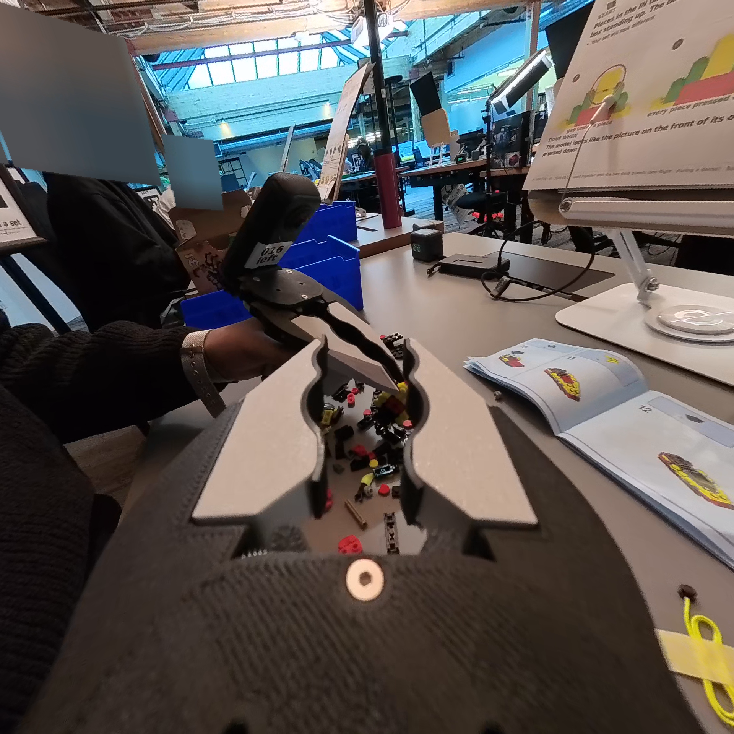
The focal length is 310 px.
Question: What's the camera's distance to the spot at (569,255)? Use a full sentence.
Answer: Measured from the camera, the spot at (569,255) is 58.3 cm away.

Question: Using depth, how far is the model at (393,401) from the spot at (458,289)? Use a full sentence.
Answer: In the real scene, the model at (393,401) and the spot at (458,289) are separated by 36.1 cm, point to point.

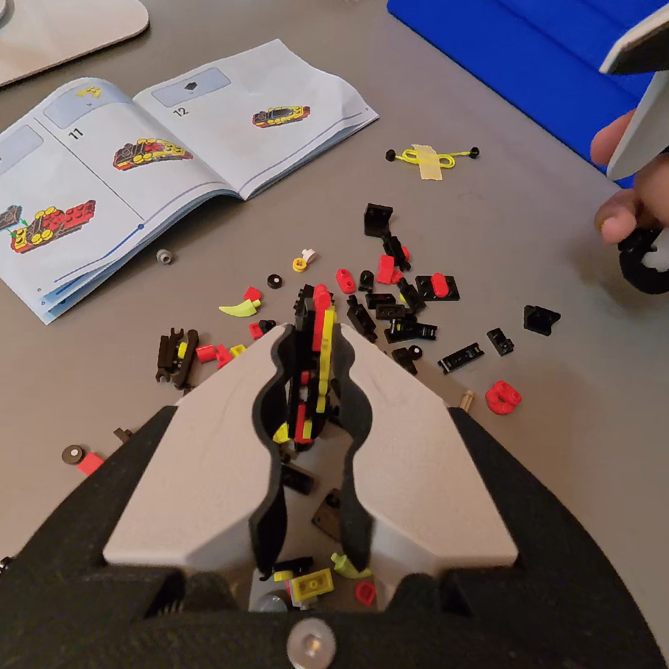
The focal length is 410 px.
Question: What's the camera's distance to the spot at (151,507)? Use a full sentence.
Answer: Measured from the camera, the spot at (151,507) is 6.8 cm away.

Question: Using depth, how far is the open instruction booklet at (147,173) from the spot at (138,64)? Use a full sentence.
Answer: In the real scene, the open instruction booklet at (147,173) and the spot at (138,64) are separated by 12.8 cm, point to point.

